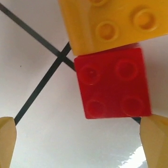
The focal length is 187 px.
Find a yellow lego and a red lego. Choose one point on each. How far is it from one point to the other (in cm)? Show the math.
Yellow lego: pixel (129, 1), depth: about 7.8 cm
Red lego: pixel (113, 81), depth: about 8.3 cm
Difference across the image: about 3.5 cm
Depth difference = 8.3 - 7.8 = 0.5 cm
Total distance = sqrt(difference across the image^2 + depth difference^2) = sqrt(3.5^2 + 0.5^2) = 3.5 cm
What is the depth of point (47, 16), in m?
0.109
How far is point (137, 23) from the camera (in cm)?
7.8
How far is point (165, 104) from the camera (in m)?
0.098
